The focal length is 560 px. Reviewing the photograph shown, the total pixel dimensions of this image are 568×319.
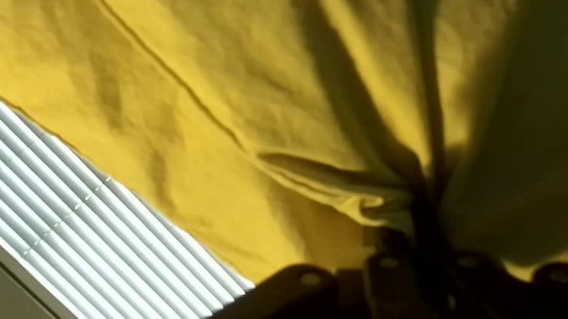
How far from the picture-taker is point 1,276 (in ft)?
5.375

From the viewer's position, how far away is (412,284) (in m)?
0.116

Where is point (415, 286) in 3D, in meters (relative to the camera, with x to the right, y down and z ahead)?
(0.027, 0.026, 0.115)

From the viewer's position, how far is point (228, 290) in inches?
68.01

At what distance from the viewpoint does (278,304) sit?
0.110 meters

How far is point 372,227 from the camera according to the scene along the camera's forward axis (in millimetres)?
150

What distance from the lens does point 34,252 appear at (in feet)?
5.369

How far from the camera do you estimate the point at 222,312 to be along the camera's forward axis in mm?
108

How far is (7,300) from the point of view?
164.8 cm

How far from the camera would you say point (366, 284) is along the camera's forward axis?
118 mm
